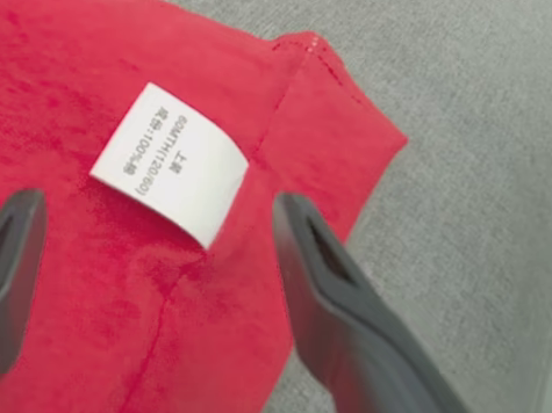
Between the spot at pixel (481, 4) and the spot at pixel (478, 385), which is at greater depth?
The spot at pixel (481, 4)
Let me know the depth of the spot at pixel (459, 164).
216 mm
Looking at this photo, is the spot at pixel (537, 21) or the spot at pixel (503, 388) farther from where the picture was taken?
The spot at pixel (537, 21)
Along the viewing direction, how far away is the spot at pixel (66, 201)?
121 mm
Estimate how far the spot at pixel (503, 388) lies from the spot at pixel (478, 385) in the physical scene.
13 mm
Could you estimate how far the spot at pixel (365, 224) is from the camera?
176 mm
